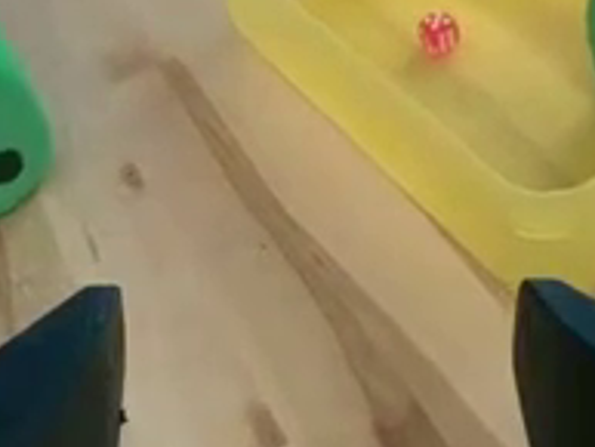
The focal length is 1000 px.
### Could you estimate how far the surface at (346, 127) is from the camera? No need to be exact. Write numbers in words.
Forty-three centimetres.

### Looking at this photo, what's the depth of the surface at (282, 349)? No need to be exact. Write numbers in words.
Thirty-six centimetres.

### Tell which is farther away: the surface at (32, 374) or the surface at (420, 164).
The surface at (420, 164).

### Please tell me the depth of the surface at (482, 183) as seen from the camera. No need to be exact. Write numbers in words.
Thirty-three centimetres.

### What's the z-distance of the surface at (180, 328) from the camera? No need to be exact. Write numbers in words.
Thirty-eight centimetres.

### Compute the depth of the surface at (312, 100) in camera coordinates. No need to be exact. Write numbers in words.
Forty-five centimetres.

